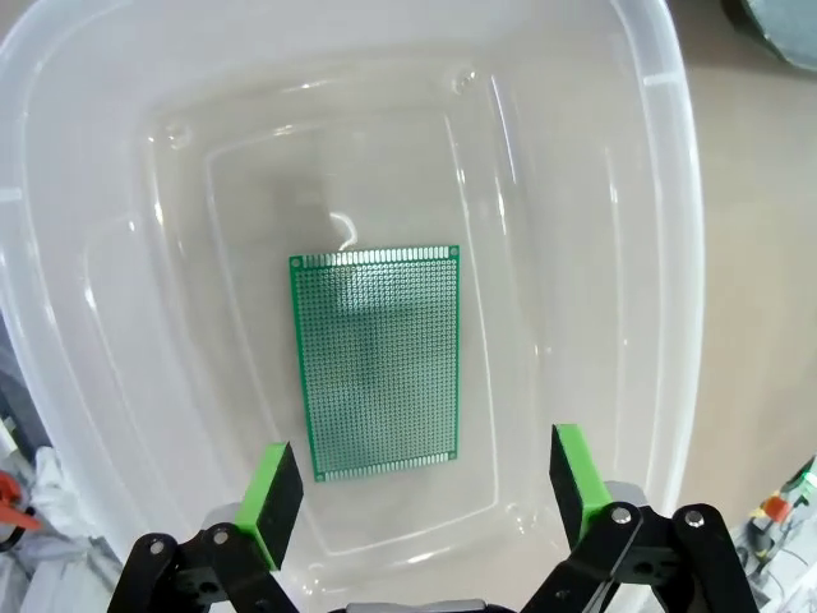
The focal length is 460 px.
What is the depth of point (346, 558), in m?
0.26
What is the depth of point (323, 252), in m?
0.21
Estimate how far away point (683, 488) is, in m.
0.33
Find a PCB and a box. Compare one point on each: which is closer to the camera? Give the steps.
PCB: at (374, 360), depth ≈ 23.0 cm
Box: at (664, 257), depth ≈ 15.3 cm
Compare the depths: 15.3 < 23.0
Answer: box
